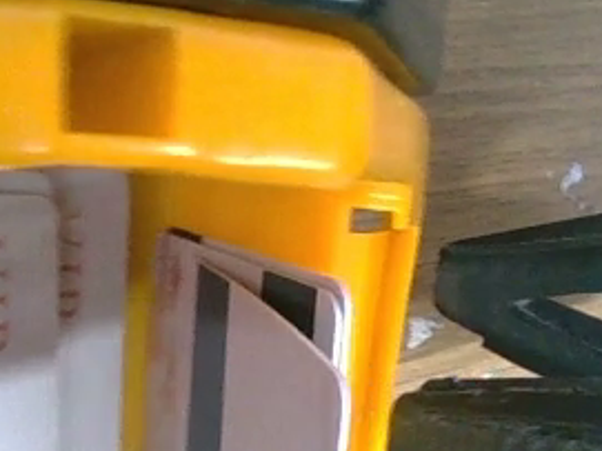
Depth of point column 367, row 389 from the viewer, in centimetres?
I'd estimate 10.6 centimetres.
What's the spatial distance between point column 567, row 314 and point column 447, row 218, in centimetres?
Roughly 2.9 centimetres.
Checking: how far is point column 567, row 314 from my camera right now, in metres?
Approximately 0.149 metres.
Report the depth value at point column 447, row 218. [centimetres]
I'd say 16.4 centimetres.
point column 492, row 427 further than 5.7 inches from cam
No
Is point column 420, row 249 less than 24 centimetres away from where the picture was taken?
Yes
